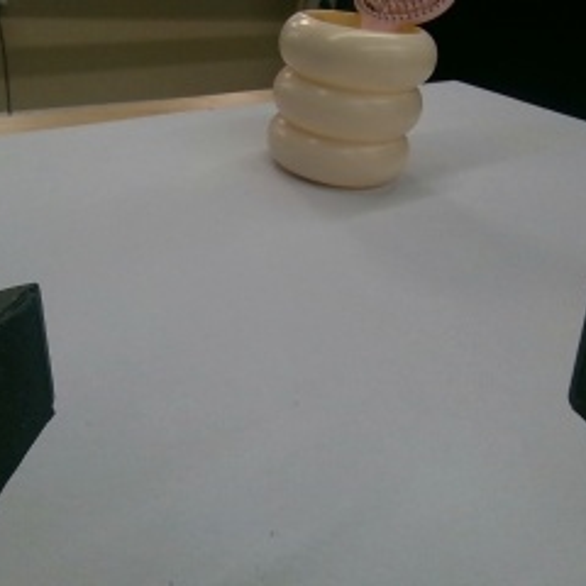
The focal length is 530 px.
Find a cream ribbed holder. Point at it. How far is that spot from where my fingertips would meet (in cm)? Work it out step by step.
Where the fingertips would meet: at (301, 302), depth ≈ 11.2 cm
Cream ribbed holder: at (350, 101), depth ≈ 33.1 cm
Ahead = object depth − fingertip depth = 33.1 − 11.2 = 21.9 cm
Right of the fingertips ≈ 5.0 cm
Down from the fingertips ≈ -12.2 cm
Distance = √(ahead² + right² + down²) = √(21.9² + 5.0² + (-12.2)²) = 25.6 cm
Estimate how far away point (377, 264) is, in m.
0.29
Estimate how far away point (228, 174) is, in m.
0.37
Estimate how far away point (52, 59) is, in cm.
143.0
